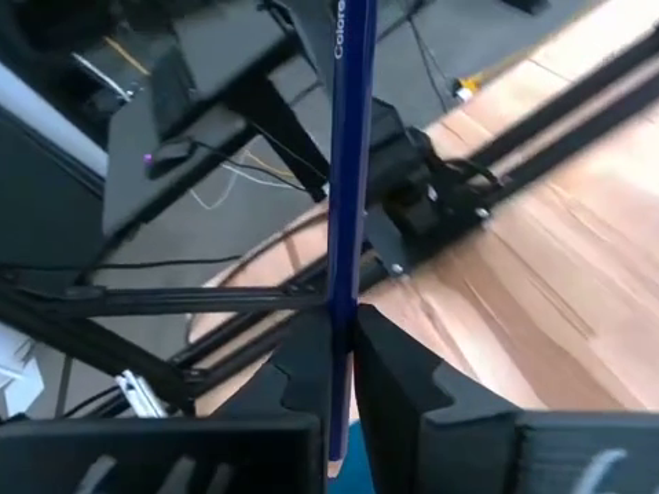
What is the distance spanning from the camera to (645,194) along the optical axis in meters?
0.428

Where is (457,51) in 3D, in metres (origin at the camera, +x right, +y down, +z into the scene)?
(0.637, -0.979, 2.268)

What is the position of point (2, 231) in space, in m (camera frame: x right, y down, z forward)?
(-1.871, -0.087, 2.411)

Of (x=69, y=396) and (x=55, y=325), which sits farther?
(x=69, y=396)

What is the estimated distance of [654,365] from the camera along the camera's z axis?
34.8 cm

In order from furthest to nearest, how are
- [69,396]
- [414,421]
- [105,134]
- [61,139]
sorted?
[105,134]
[61,139]
[69,396]
[414,421]

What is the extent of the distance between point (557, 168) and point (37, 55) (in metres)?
0.484

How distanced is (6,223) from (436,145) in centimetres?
269.1

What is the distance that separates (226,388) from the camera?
545mm

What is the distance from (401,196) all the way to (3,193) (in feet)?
8.842

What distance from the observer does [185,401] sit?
1.793 ft

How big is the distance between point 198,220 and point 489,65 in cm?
169.8

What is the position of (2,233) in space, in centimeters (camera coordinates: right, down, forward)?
(-187.2, -7.9, 241.1)

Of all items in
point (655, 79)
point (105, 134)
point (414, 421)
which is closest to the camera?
point (414, 421)

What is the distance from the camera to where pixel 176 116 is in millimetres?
912

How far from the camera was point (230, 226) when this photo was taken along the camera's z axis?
7.664ft

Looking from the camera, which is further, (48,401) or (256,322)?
(48,401)

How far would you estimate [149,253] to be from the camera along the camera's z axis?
261.8cm

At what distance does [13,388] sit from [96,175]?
1386 mm

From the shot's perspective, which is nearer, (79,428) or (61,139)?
(79,428)

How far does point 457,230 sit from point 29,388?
2873 mm

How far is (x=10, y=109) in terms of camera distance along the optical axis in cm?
253.0

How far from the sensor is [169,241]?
257.8 cm
